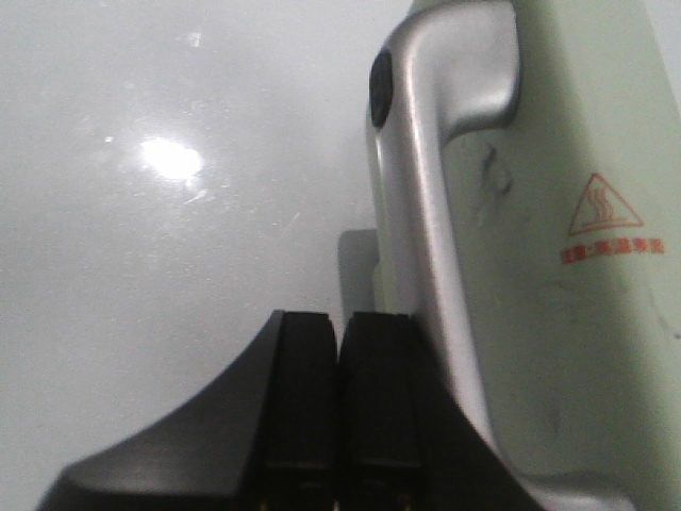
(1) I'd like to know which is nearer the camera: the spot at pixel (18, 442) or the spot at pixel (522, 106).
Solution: The spot at pixel (522, 106)
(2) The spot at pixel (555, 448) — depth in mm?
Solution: About 132 millimetres
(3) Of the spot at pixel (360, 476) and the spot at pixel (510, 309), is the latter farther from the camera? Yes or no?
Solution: Yes
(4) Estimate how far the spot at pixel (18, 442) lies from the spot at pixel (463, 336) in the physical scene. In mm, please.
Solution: About 256 millimetres
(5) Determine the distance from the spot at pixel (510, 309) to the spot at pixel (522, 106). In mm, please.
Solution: About 57 millimetres
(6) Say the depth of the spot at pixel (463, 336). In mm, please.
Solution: About 109 millimetres
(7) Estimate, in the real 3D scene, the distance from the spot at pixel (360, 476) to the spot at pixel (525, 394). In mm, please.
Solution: About 88 millimetres
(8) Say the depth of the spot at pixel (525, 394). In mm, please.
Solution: About 144 millimetres
